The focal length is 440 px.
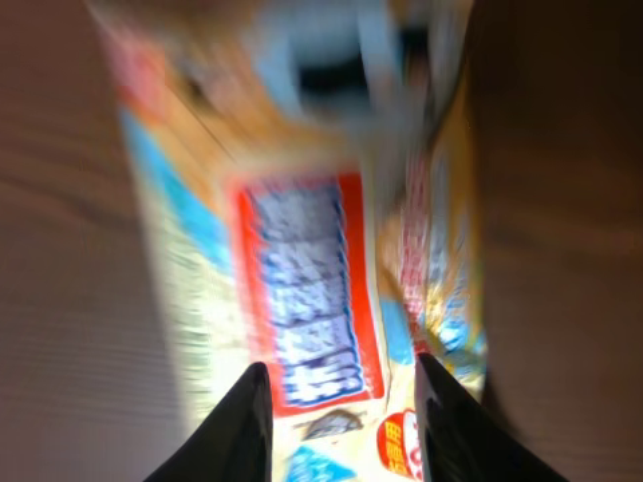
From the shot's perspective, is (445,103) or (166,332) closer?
(445,103)

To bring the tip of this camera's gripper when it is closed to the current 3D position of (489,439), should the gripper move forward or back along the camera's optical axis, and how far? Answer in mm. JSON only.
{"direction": "back", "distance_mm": 33}

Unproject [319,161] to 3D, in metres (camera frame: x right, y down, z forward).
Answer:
(-0.001, -0.028, 0.154)

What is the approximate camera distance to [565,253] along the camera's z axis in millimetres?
168

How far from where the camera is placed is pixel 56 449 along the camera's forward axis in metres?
0.187

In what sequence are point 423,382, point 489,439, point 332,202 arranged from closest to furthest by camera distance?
point 489,439, point 423,382, point 332,202

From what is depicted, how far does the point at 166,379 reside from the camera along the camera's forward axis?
0.182 meters

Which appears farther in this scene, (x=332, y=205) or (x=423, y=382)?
(x=332, y=205)

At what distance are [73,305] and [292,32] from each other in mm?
138

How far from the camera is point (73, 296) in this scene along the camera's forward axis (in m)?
0.178

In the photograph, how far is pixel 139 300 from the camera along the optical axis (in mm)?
178

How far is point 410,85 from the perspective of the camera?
6.11 inches

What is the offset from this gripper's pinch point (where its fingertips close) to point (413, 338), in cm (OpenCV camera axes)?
(3.2, 0.2, 6.5)

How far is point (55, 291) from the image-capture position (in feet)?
0.585

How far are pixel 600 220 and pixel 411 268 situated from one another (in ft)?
0.257

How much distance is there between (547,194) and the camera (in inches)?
6.53

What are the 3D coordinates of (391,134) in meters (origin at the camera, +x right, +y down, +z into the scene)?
(0.025, -0.038, 0.155)

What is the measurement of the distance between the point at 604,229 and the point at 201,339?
0.167m

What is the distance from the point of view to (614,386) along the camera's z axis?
0.174 metres

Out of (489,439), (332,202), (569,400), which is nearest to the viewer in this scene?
(489,439)

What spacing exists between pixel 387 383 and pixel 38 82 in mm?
175

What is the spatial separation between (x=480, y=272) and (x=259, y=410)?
0.118m

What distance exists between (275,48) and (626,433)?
208mm

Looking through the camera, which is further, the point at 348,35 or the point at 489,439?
the point at 348,35

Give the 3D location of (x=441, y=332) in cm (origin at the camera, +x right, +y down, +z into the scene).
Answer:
(4.6, 3.5, 16.4)

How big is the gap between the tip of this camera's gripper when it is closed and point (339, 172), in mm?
83

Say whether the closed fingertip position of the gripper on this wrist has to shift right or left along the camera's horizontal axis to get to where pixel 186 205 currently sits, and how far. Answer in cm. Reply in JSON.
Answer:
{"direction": "left", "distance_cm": 5.5}
